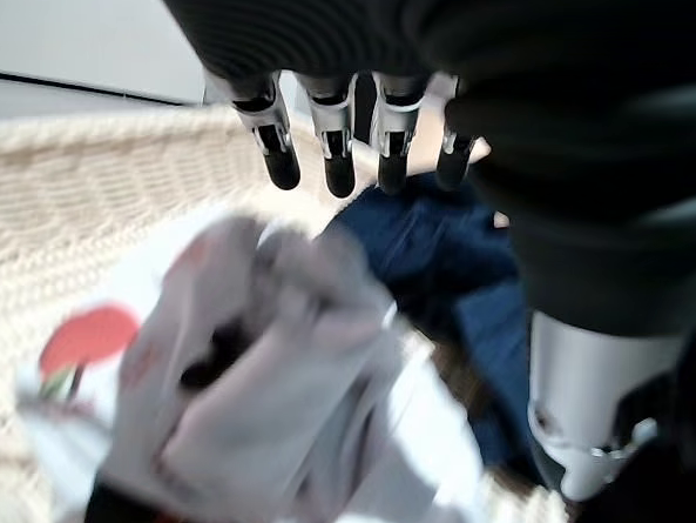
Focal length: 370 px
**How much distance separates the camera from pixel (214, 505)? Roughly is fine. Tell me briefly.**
Looks like 13 centimetres.

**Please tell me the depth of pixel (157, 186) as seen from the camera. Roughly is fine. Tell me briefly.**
Maybe 26 centimetres.

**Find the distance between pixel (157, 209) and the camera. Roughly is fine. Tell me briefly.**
Approximately 27 centimetres.

